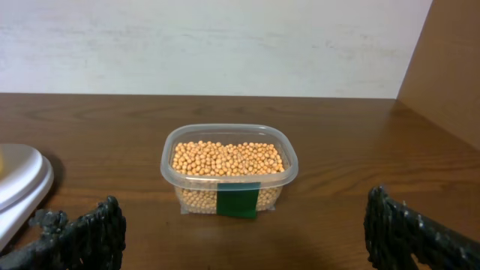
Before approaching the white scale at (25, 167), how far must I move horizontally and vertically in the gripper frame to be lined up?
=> 10.3 in left; 3.5 in down.
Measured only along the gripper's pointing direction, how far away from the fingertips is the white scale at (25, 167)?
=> 7.0 in.
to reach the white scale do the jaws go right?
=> No.
